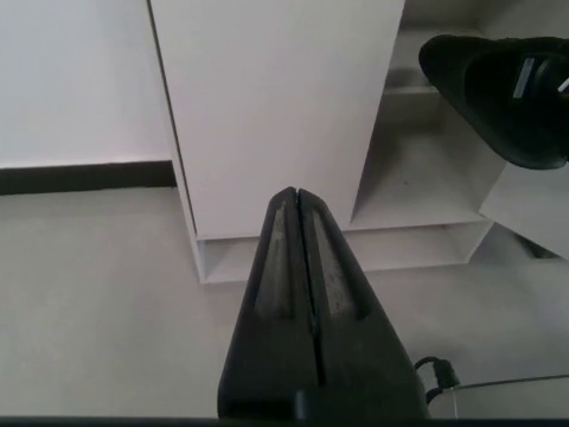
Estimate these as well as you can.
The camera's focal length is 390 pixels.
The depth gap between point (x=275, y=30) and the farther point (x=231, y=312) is 210 mm.
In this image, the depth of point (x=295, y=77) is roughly 351 mm.
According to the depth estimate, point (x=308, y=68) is 348 mm from the camera.
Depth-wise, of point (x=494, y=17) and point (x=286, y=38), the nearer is point (x=286, y=38).
